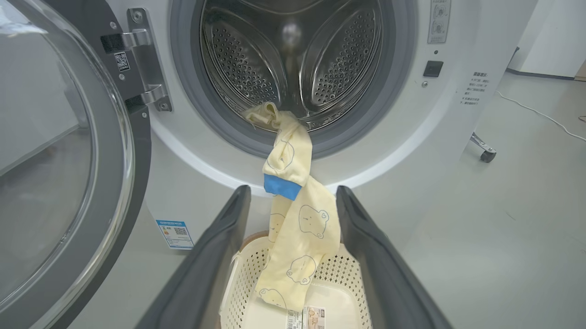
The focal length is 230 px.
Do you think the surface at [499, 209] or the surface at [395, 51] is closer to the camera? Going with the surface at [395, 51].
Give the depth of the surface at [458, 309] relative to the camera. Its depth is about 48.4 cm.
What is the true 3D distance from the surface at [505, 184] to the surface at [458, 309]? It comes to 65.2 cm.
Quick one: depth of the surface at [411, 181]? I'd estimate 41.3 cm.
